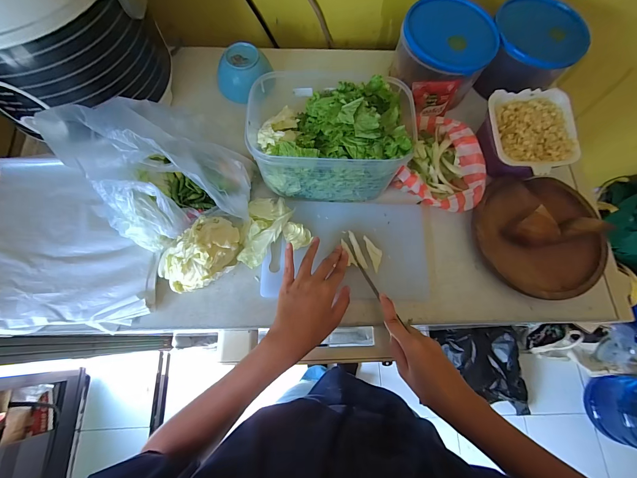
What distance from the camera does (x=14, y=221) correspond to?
440 millimetres

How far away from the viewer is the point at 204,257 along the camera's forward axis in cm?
37.1

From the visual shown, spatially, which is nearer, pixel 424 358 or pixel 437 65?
pixel 424 358

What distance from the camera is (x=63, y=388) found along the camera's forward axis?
3.690ft

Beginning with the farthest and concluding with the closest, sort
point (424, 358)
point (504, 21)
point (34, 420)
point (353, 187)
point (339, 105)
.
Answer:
point (34, 420), point (504, 21), point (353, 187), point (339, 105), point (424, 358)

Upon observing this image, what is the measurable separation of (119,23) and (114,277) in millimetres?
323

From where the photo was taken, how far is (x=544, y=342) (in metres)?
1.342

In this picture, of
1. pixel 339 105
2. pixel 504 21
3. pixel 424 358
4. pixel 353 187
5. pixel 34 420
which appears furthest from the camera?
pixel 34 420

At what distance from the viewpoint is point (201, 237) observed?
39.0cm

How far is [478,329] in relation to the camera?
4.165 feet

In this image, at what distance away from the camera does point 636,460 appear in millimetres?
1301

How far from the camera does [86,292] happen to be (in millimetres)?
409

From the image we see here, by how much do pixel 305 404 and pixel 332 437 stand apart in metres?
0.081

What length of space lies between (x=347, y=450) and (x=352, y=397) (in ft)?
0.667

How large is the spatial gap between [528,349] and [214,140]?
5.132 ft

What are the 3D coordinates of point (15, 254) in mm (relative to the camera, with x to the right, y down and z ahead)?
(-434, 23, 427)

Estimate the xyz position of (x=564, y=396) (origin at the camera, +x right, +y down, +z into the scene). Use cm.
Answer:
(111.0, 71.2, 136.1)

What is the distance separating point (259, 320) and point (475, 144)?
405 millimetres

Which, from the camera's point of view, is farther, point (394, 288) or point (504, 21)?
point (504, 21)

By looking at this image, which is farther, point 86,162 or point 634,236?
point 634,236

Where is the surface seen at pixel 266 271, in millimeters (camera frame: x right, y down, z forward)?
(-75, 47, 437)

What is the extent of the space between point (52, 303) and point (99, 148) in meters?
0.219

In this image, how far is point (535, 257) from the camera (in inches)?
17.19
